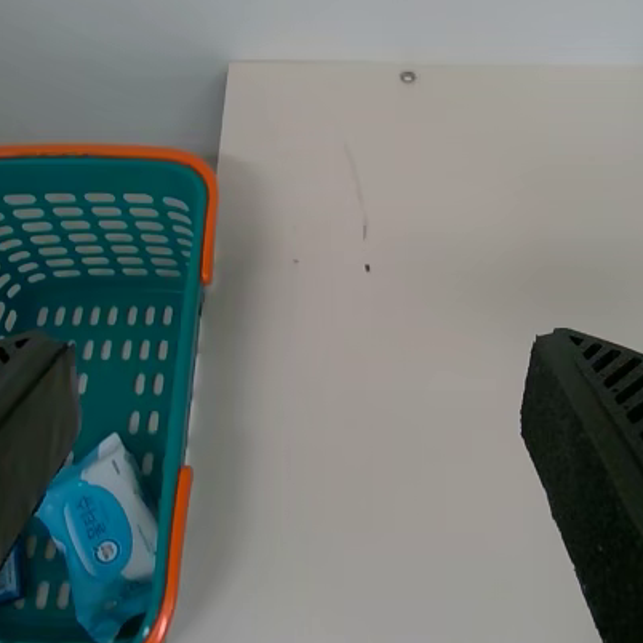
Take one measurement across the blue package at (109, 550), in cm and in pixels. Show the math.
Real size: about 12.9 cm
Endpoints: (76, 463), (134, 614)
Apparent size = sqrt((134 - 76)^2 + (614 - 463)^2) = 162 px
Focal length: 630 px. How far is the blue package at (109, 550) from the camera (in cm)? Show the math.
Depth = focal length * real size / apparent size = 630 * 12.9 / 162 = 50.2 cm
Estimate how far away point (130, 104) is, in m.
0.648
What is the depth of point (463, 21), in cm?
55.7
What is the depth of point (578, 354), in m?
0.102
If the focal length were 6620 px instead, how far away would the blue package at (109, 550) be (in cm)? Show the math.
Depth = focal length * real size / apparent size = 6620 * 12.9 / 162 = 527.1 cm
